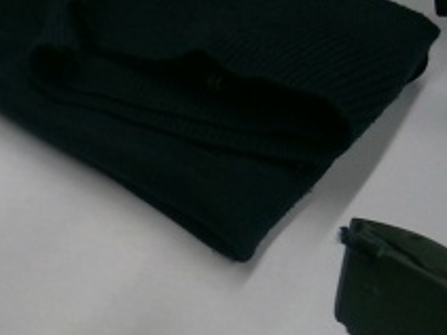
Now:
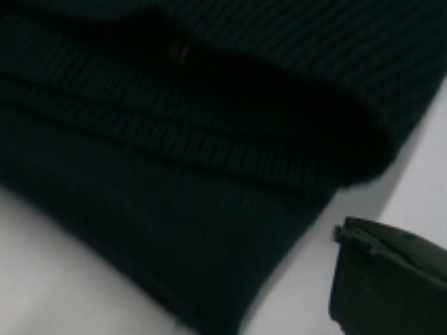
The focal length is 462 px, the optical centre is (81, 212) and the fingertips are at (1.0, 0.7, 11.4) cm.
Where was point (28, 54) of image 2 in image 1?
[110, 80]
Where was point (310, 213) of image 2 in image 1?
[305, 178]
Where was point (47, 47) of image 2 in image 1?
[124, 76]
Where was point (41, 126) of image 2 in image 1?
[120, 125]
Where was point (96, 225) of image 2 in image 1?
[159, 186]
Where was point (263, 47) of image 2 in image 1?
[271, 74]
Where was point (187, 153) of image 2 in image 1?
[221, 142]
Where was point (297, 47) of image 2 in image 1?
[293, 74]
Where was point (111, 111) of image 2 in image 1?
[169, 116]
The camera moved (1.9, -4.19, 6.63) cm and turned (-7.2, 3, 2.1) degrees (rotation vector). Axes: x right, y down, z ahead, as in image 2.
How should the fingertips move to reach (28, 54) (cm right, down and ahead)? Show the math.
Match in image 1: (110, 80)
Lens distortion: small
Without the rotation = (110, 80) rotated by (7.2, -3, -2.1) degrees = (80, 14)
Disparity in x = 80 - 28 = 52 px
Pixels from centre = 80 - 81 = -1 px
Depth = (focal length * move right - pixels from centre * move ahead) / disparity = (462 * 1.9 - (-1) * 6.63) / 52 = (877.8 - (-6.63)) / 52 = 884.43 / 52 = 17.0 cm
Right of the camera = (x - centre x) * depth / focal length = (28 - 81) * 17.0 / 462 = -2.0 cm
Down from the camera = (y - centre y) * depth / focal length = (54 - 212) * 17.0 / 462 = -5.8 cm
Offset = (right, down, depth) - fingertips = (-2.0, -5.8, 17.0) - (1.0, 0.7, 11.4) = (-3.0, -6.5, 5.6) cm
Is that point where the fingertips would close? no
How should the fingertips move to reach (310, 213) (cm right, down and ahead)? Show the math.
Match in image 1: (305, 178)
Lens distortion: small
Without the rotation = (305, 178) rotated by (7.2, -3, -2.1) degrees = (277, 113)
Disparity in y = 113 - 213 = -100 px
Pixels from centre = 113 - 212 = -99 px
Depth = (focal length * move down - pixels from centre * move ahead) / disparity = (462 * (-4.19) - (-99) * 6.63) / (-100) = (-1935.78 - (-656.37)) / (-100) = -1279.41 / (-100) = 12.8 cm
Right of the camera = (x - centre x) * depth / focal length = (310 - 81) * 12.8 / 462 = 6.3 cm
Down from the camera = (y - centre y) * depth / focal length = (213 - 212) * 12.8 / 462 = 0.0 cm
Offset = (right, down, depth) - fingertips = (6.3, 0.0, 12.8) - (1.0, 0.7, 11.4) = (5.3, -0.7, 1.4) cm
Is that point where the fingertips would close? no
